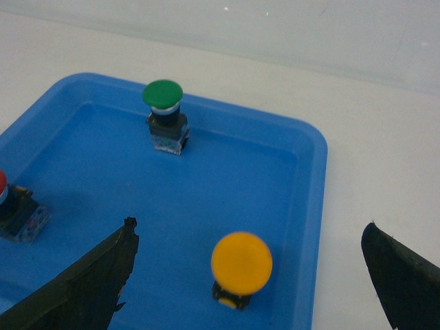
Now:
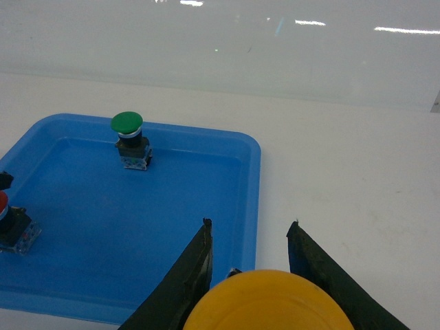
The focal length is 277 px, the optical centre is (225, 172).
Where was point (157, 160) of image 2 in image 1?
[194, 143]
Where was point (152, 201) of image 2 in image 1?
[184, 196]
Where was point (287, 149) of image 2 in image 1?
[355, 147]
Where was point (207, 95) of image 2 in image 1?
[259, 66]
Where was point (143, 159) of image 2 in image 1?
[178, 142]
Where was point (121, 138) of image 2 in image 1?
[154, 114]
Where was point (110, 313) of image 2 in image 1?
out of view
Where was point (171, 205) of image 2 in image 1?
[207, 203]
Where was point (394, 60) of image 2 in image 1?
out of view
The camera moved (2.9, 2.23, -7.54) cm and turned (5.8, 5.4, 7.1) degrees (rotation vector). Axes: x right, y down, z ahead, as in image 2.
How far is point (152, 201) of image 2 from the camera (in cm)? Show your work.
In image 1: (184, 196)
Lens distortion: small
With the camera's turn undone = (184, 196) rotated by (-5.8, -5.4, -7.1) degrees = (161, 232)
Shift in y = 232 - 201 = 31 px
Pixels from centre = 232 - 172 = 60 px
Depth = (focal length * move down - pixels from centre * move ahead) / shift = (277 * 2.23 - 60 * (-7.54)) / 31 = (617.71 - (-452.4)) / 31 = 1070.11 / 31 = 34.5 cm
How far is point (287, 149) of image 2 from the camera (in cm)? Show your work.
In image 1: (355, 147)
Lens distortion: small
With the camera's turn undone = (355, 147) rotated by (-5.8, -5.4, -7.1) degrees = (322, 162)
Shift in x = 322 - 287 = 35 px
Pixels from centre = 322 - 225 = 97 px
Depth = (focal length * move right - pixels from centre * move ahead) / shift = (277 * 2.9 - 97 * (-7.54)) / 35 = (803.3 - (-731.38)) / 35 = 1534.68 / 35 = 43.8 cm
